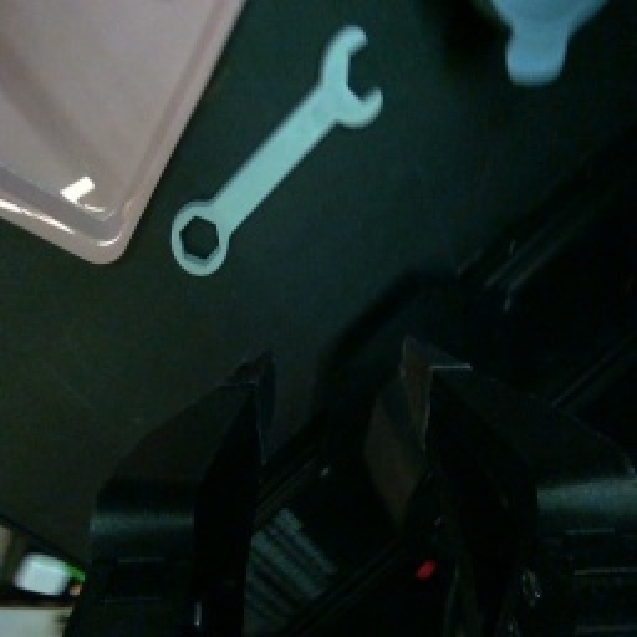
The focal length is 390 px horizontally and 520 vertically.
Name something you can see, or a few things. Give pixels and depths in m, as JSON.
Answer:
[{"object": "wrench", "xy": [274, 153], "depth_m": 0.239}]

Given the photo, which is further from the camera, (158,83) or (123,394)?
(123,394)

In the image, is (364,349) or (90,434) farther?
(364,349)

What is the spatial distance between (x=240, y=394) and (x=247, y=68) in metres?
0.166

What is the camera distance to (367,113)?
0.796 feet

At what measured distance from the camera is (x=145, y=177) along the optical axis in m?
0.224

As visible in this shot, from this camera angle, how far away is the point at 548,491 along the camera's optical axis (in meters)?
0.071

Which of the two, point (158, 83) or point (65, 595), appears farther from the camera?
point (65, 595)

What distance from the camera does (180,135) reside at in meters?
0.221

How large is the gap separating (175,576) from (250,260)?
20.2 centimetres

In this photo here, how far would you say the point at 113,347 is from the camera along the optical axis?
0.260 m

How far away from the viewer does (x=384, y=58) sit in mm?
234

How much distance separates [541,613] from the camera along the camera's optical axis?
69mm

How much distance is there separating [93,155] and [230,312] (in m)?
0.107

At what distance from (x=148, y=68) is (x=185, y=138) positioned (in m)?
0.032

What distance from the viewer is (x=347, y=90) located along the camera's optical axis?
0.234 metres

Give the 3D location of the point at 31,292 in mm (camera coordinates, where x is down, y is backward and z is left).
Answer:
(-13, -236, 175)

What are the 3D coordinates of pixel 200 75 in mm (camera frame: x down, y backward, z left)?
(-101, -213, 65)
